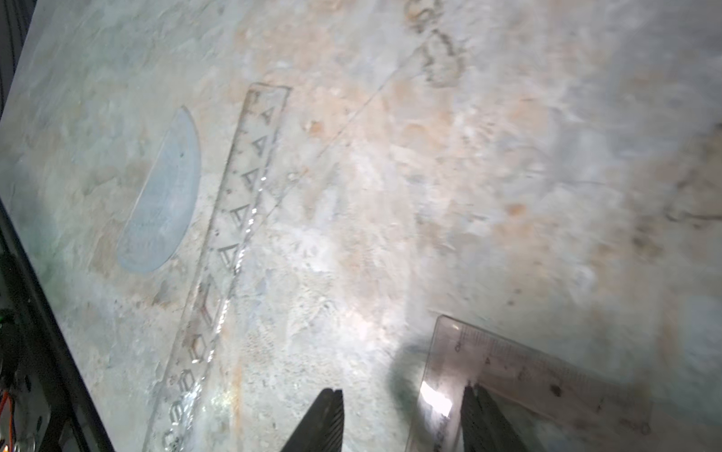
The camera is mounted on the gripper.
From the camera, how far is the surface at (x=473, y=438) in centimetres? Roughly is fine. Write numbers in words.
Eight centimetres.
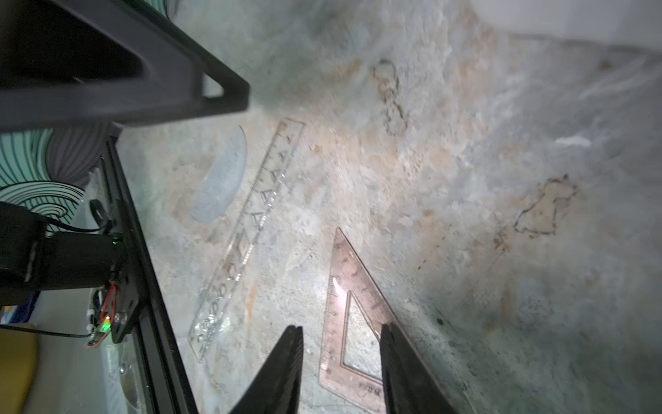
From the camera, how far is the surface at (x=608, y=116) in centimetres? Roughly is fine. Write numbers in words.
Nine centimetres.
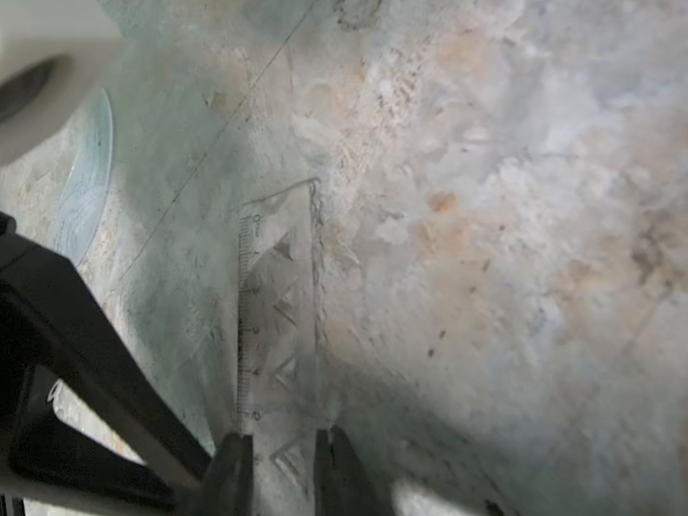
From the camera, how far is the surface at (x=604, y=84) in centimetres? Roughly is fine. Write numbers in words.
Seven centimetres.
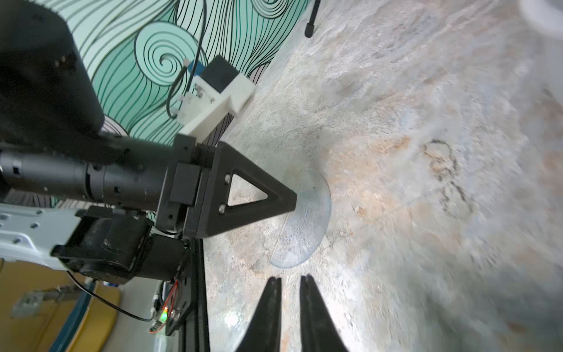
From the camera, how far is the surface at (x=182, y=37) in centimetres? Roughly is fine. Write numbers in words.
Forty-eight centimetres.
